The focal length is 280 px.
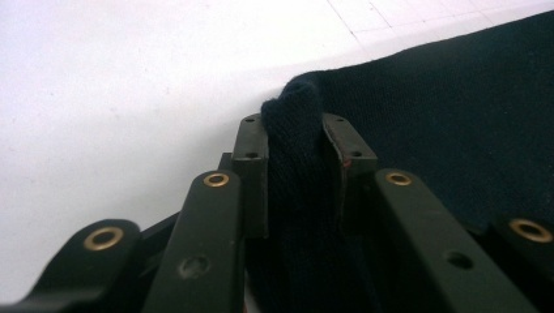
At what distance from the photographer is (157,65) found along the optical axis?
118mm

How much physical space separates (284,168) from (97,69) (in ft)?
0.28

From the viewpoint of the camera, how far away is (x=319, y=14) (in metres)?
0.16

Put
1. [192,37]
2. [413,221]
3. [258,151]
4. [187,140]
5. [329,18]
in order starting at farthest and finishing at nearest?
[329,18]
[192,37]
[187,140]
[258,151]
[413,221]

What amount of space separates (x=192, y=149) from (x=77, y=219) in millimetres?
41

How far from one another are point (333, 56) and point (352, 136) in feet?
0.22

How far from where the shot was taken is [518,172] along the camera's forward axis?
0.14 meters

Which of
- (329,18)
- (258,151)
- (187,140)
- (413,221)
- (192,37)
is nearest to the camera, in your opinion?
(413,221)

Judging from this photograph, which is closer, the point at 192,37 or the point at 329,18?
the point at 192,37

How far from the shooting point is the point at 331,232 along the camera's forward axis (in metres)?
0.09

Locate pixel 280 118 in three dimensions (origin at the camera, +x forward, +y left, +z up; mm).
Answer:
(99, -2, 13)

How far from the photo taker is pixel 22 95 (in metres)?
0.10

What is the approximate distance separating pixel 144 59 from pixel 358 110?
0.308 feet

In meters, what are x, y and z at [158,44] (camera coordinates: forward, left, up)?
(0.123, 0.051, 0.049)

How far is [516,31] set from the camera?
6.74 inches

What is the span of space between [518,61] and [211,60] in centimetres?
17.6

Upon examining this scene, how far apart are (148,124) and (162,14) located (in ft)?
0.20

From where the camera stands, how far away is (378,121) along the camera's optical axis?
125 millimetres

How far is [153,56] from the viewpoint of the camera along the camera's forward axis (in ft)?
0.39

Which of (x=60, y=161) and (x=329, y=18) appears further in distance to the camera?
(x=329, y=18)

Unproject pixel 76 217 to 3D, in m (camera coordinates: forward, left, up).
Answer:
(0.085, 0.061, -0.019)

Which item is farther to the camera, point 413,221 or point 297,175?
point 297,175

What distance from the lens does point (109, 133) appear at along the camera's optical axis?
0.327ft
